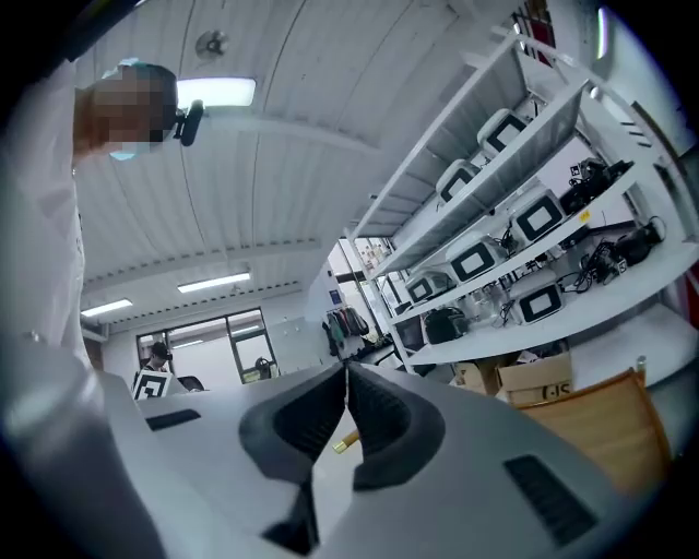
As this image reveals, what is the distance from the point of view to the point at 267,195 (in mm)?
1784

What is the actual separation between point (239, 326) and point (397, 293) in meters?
5.523

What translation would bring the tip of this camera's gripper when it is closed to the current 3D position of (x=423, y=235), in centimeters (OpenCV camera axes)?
(47.0, -34.8, 83.4)

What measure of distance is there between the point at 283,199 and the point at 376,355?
3905 millimetres

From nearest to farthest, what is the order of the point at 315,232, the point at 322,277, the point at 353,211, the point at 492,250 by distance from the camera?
the point at 492,250 → the point at 353,211 → the point at 315,232 → the point at 322,277

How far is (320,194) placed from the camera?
2138mm

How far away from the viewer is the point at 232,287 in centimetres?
333.8

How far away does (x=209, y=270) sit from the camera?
2.443 meters

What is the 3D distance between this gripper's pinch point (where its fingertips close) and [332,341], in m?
4.222

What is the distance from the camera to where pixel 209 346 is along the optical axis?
10.263 feet

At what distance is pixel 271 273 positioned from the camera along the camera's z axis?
3531 millimetres

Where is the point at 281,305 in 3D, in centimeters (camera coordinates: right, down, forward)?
(-174.2, 57.5, 413.7)

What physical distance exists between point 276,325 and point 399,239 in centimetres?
320.9

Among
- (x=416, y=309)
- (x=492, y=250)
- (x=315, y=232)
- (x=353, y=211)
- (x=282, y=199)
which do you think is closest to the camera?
(x=492, y=250)

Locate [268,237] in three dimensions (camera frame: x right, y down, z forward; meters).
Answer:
(-1.284, -0.740, 2.466)

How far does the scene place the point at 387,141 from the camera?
1496 millimetres

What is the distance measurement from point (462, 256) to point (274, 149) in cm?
189.4

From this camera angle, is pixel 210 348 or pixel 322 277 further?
pixel 322 277

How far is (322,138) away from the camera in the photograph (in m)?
1.245

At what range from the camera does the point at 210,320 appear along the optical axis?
332.7 cm

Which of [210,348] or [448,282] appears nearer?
[448,282]

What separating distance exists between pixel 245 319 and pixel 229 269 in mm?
1682

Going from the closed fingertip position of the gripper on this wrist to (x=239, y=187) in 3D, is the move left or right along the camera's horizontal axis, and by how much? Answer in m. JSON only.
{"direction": "left", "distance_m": 1.200}

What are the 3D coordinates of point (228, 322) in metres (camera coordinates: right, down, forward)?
(-2.982, 0.988, 3.568)

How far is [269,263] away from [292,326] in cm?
156.5

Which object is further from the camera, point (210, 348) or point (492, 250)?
point (210, 348)

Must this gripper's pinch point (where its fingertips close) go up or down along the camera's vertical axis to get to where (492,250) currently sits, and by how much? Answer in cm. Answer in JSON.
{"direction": "up", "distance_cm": 23.0}
